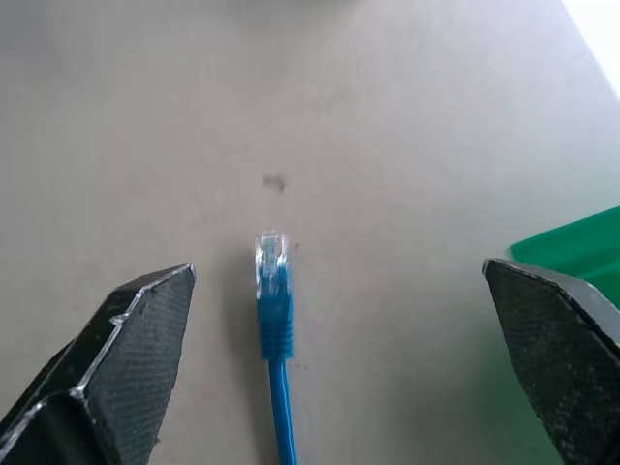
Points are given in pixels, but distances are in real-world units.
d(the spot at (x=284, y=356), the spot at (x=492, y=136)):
125 mm.
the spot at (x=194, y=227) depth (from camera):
135 mm.
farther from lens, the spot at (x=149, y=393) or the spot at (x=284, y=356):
The spot at (x=284, y=356).
